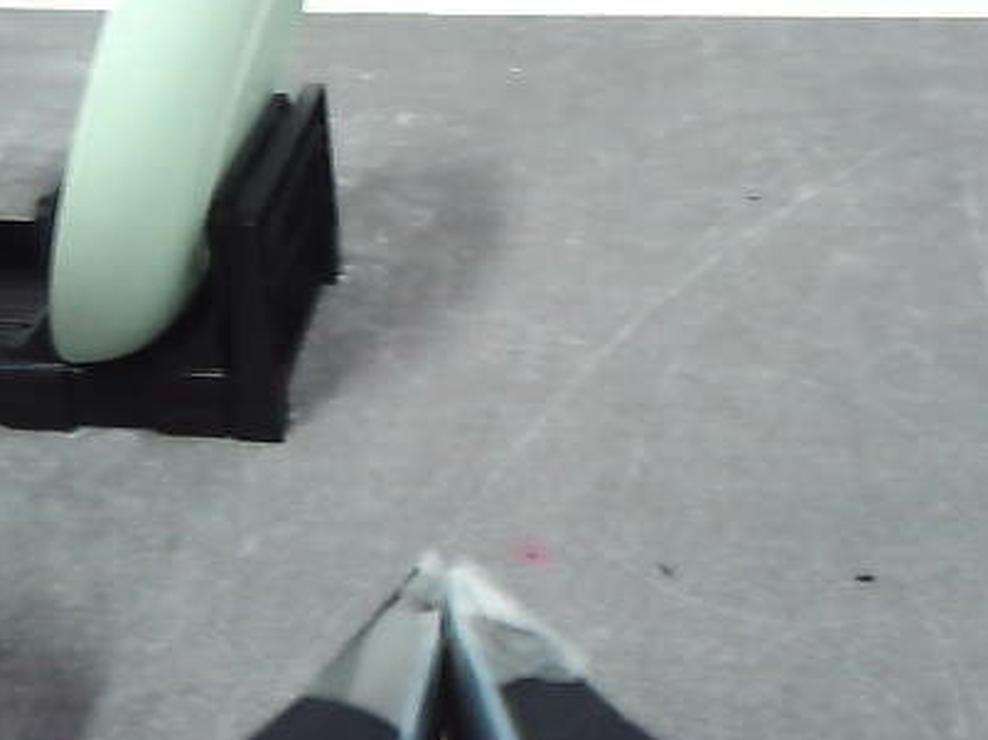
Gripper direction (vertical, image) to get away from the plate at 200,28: down.
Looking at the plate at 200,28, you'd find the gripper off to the right in this shot.
